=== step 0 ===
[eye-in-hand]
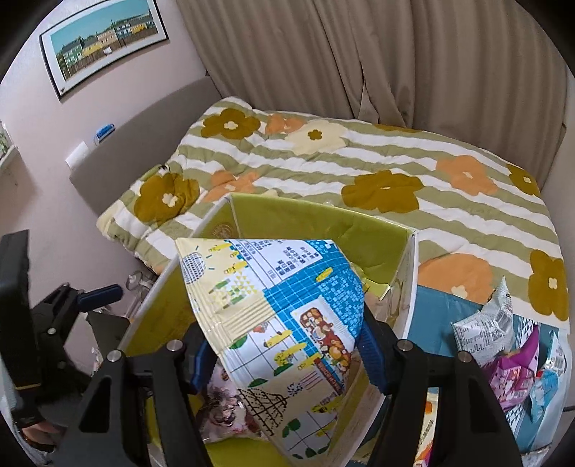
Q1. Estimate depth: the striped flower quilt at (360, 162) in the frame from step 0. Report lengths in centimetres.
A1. Around 77.4 cm.

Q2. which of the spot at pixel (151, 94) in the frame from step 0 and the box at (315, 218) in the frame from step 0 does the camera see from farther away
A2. The spot at pixel (151, 94) in the frame from step 0.

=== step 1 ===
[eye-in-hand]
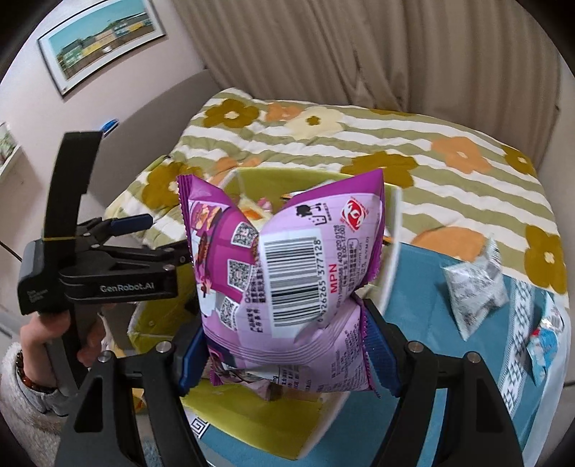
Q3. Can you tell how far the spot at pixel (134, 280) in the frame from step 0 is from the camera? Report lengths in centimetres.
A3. Around 94.8 cm.

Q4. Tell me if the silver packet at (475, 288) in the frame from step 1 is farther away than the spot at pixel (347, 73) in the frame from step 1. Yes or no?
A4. No.

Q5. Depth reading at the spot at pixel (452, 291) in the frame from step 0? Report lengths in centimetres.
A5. Around 42.6 cm.

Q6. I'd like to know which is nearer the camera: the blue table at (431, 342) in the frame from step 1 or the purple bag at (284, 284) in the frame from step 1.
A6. The purple bag.

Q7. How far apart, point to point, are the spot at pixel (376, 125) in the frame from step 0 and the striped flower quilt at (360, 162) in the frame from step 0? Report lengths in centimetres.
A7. Around 31.5 cm.

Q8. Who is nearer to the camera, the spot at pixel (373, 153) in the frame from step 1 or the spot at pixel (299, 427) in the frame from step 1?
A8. The spot at pixel (299, 427) in the frame from step 1.

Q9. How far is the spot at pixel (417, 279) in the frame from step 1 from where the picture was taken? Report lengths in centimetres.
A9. Around 28.3 cm.

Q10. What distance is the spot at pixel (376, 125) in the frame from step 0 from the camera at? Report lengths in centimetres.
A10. Around 88.8 cm.

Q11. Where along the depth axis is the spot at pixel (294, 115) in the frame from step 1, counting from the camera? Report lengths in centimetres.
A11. Around 99.5 cm.

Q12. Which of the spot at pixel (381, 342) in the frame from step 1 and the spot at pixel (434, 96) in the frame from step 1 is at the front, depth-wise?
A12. The spot at pixel (381, 342) in the frame from step 1.

